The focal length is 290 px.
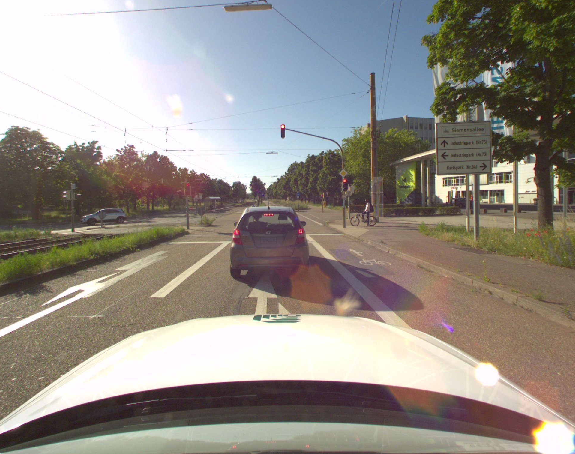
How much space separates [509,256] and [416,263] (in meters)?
2.72

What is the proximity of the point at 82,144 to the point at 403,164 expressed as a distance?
169ft

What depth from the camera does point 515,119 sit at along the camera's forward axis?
11121mm

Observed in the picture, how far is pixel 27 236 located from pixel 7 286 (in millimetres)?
12510

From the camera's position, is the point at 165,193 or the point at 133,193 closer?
the point at 133,193

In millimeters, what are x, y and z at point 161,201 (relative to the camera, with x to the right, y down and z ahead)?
(-32688, -6539, 73626)

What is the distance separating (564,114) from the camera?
9.85m

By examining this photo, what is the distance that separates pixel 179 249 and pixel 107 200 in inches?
2079

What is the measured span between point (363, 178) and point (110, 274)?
51521mm

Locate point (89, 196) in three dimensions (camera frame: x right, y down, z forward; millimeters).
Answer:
(-29951, -4518, 42293)

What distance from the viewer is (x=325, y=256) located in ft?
28.6

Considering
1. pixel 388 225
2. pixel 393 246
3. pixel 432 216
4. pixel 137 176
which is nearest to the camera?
pixel 393 246

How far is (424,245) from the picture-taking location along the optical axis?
10.1 m

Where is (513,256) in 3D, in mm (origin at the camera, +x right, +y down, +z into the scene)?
(5945, 742, 8101)

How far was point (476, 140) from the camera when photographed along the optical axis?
1016 cm

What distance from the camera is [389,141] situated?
5150 cm

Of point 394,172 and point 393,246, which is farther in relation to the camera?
point 394,172

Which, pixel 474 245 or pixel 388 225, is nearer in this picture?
pixel 474 245

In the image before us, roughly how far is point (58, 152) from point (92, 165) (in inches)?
214

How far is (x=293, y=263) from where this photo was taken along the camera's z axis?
5957 millimetres

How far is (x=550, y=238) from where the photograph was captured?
24.5 ft

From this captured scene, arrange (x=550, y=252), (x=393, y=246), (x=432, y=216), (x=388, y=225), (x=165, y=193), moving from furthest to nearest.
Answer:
(x=165, y=193) > (x=432, y=216) > (x=388, y=225) > (x=393, y=246) > (x=550, y=252)

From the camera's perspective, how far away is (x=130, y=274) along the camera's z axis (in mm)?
6545
